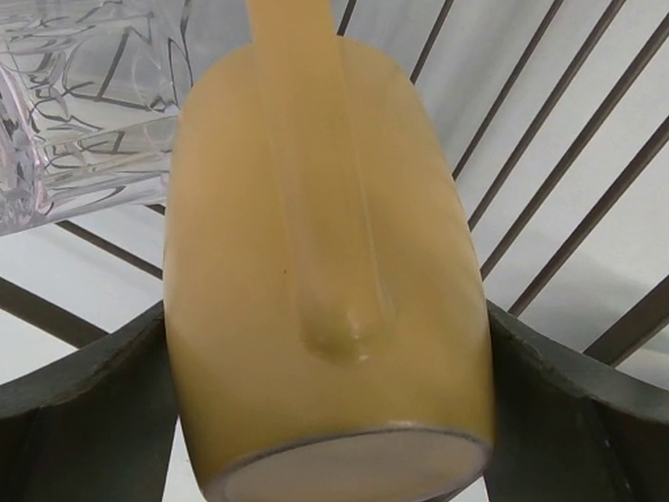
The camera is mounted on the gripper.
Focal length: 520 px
How far off is the yellow-orange mug at 304,254 from whoever took this picture? (Unit: millimetres) 79
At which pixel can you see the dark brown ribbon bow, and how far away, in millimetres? not in this picture
